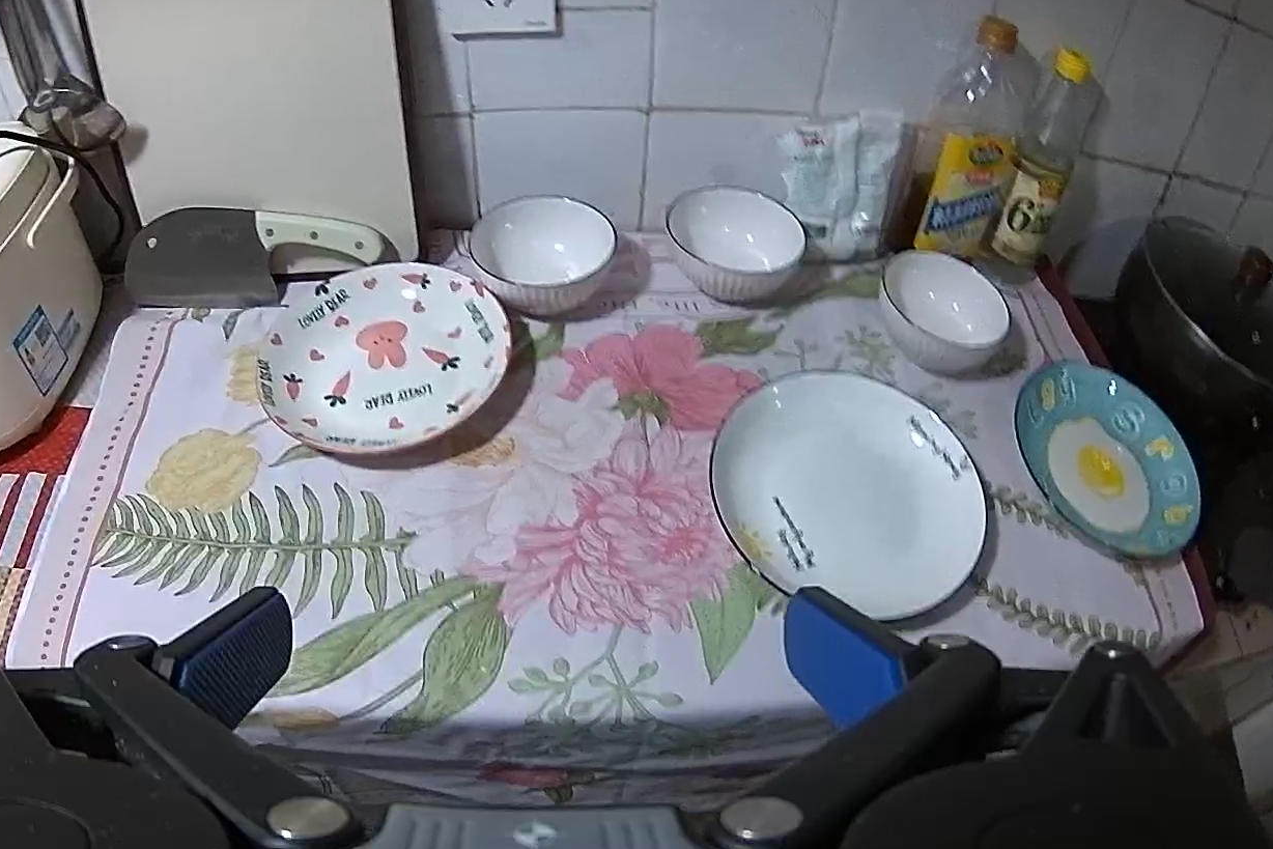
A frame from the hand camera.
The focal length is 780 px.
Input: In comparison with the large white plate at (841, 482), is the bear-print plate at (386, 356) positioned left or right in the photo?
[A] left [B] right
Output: A
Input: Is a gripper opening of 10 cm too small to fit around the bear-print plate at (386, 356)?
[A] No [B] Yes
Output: B
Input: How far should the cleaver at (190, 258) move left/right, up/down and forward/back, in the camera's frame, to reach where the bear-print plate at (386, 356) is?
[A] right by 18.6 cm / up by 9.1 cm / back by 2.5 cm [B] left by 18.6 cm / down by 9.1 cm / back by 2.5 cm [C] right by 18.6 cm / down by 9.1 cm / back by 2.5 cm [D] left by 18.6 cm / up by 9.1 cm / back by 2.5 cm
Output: C
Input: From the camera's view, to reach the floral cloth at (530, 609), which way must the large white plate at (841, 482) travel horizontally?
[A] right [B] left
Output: B
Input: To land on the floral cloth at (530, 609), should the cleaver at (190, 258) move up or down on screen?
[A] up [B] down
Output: B
